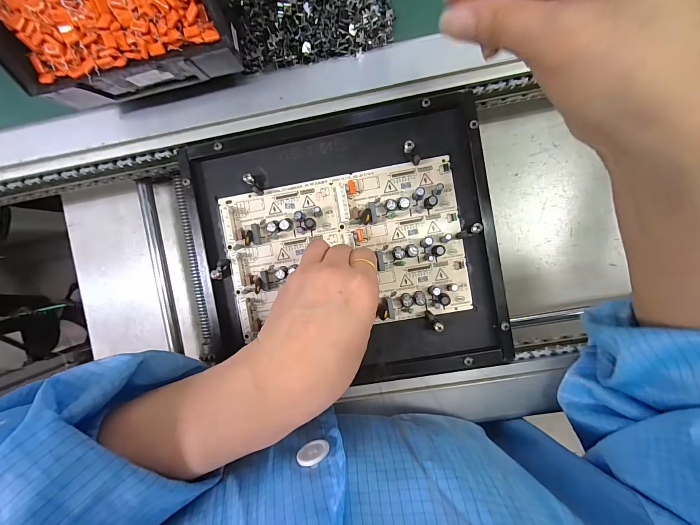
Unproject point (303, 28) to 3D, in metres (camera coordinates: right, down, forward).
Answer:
(-0.039, -0.194, 0.258)

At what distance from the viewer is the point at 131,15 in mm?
212

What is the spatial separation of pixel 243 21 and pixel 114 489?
33.5 centimetres

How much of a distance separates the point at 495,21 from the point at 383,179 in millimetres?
138

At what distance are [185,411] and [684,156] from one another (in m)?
0.28

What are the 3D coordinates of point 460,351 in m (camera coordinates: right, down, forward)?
(0.098, 0.079, 0.277)

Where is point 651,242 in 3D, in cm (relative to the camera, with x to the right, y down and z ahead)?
(17.1, -1.1, 17.6)

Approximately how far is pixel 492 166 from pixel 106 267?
0.51m

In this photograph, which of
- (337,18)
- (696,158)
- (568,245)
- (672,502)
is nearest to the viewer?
(696,158)

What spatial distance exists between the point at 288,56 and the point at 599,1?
0.22 meters

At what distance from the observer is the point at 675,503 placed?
0.16 meters

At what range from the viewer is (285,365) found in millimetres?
180

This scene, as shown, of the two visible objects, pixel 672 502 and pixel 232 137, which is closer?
pixel 672 502

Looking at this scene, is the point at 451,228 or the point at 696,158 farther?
the point at 451,228

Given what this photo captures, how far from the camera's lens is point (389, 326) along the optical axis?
28.2cm

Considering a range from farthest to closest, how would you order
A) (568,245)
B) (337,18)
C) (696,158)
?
(568,245) > (337,18) > (696,158)

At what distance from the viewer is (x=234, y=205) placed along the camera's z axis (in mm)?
288

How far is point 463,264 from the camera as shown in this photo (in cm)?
27.5

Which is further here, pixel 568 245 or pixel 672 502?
pixel 568 245

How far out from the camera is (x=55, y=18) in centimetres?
20.9

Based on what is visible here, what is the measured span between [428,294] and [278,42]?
251 millimetres

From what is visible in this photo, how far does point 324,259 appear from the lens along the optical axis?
208 mm

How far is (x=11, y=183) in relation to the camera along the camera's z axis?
0.30 metres
